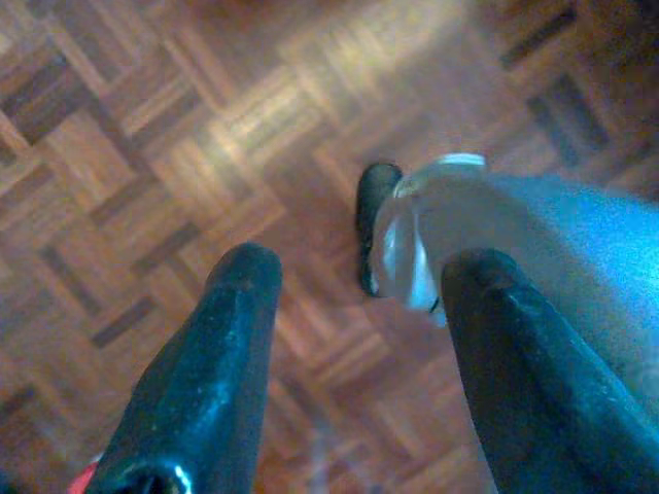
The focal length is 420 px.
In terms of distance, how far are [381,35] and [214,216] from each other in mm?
372

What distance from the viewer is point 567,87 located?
616 millimetres

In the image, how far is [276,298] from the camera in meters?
0.090

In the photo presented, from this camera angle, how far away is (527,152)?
63.1 centimetres

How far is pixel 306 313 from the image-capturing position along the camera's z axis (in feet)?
2.248

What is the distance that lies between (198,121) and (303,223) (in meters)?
0.222

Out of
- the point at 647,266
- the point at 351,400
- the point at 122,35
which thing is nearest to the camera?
the point at 647,266

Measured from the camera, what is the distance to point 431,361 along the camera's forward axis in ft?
2.278

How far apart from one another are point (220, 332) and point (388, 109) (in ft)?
1.994

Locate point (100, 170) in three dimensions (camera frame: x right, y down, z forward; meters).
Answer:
(-0.359, -0.119, 0.644)

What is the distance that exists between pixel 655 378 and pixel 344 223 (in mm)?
586

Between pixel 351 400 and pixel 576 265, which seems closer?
pixel 576 265

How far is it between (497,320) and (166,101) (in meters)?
0.662

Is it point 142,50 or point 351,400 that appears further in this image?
point 351,400

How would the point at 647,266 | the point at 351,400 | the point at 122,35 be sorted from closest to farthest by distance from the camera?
the point at 647,266, the point at 122,35, the point at 351,400

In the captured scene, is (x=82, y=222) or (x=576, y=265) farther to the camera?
(x=82, y=222)

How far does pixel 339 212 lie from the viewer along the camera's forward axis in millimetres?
650

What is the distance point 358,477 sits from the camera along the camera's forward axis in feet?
2.389

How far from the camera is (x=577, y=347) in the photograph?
0.205 ft

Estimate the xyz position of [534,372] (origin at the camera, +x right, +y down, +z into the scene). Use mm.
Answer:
(30, 19, 61)

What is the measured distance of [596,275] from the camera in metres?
0.098

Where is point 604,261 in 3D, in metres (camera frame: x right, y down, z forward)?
(0.067, 0.004, 0.100)

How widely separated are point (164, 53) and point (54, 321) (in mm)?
472
